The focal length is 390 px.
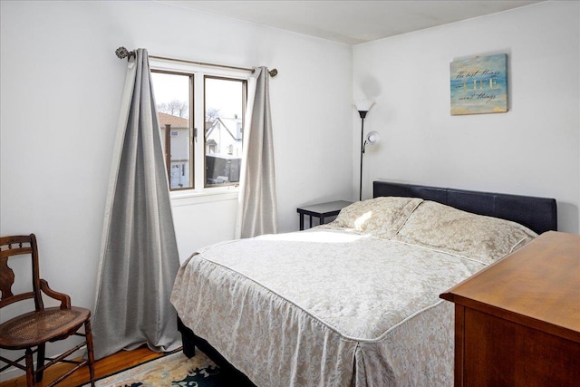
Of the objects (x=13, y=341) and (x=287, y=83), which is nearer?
(x=13, y=341)

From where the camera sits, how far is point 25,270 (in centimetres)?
256

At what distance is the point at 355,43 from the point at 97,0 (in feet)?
8.49

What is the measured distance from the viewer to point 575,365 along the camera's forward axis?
2.14ft

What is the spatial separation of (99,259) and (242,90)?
6.21 ft

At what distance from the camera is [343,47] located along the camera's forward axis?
4.28 meters

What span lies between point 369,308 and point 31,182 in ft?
7.37

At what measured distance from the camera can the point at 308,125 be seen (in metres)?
4.06

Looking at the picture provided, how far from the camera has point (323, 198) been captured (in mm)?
4266

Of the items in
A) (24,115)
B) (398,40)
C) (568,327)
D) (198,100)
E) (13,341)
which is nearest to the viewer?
(568,327)

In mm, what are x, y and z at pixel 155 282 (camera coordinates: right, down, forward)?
(-1010, 666, 2963)

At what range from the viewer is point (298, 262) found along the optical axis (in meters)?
2.47

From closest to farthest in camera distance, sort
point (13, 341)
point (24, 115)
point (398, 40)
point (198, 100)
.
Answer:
point (13, 341) < point (24, 115) < point (198, 100) < point (398, 40)

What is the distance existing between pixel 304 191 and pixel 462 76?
180 cm

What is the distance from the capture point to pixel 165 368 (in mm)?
2625

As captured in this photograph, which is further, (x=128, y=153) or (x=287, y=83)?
(x=287, y=83)

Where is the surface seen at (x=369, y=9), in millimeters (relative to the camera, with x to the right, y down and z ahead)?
(630, -1462, 3139)

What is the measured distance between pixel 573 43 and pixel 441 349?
2.44 m

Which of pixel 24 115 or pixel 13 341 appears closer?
pixel 13 341

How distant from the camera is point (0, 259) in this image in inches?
93.9

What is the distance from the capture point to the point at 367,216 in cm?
344

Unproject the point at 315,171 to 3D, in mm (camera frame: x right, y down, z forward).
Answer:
(272, -229, 4164)

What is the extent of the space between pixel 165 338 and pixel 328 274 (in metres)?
1.49
